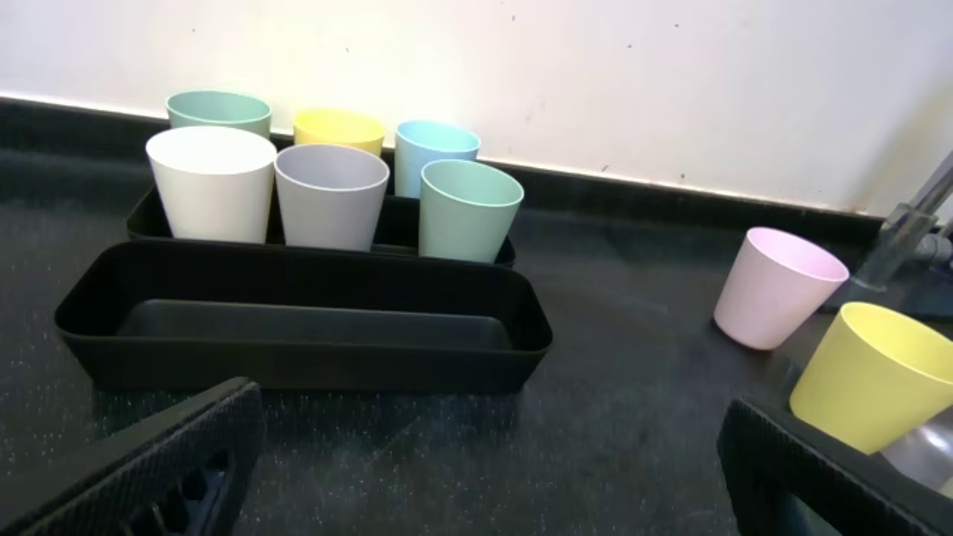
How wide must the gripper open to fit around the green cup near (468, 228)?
Approximately 2.8 inches.

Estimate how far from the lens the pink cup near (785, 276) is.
Approximately 14.8 inches.

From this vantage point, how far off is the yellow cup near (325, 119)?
Approximately 17.7 inches.

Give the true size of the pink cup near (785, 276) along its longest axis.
Approximately 4.1 inches.

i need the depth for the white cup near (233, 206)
Approximately 12.3 inches.

